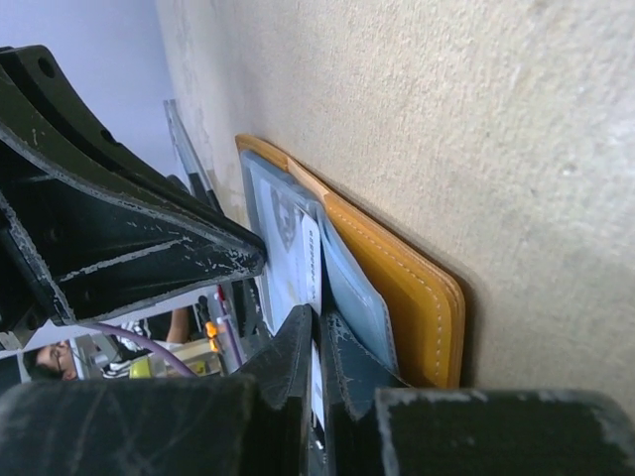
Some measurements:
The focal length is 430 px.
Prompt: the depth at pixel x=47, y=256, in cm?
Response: About 16.3 centimetres from the camera.

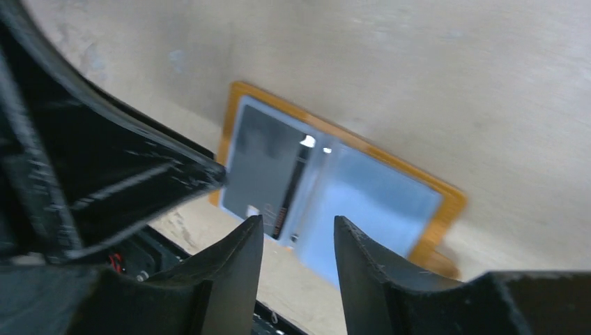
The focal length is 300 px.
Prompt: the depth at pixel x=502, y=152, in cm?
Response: About 14.4 centimetres from the camera.

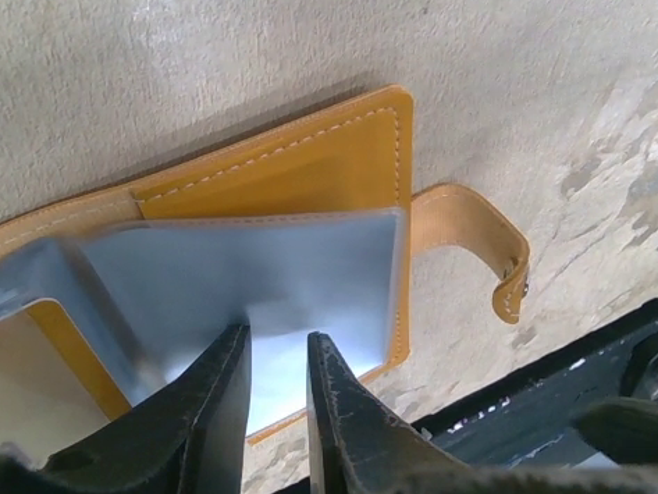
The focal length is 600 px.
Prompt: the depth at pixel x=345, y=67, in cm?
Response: About 12.1 centimetres from the camera.

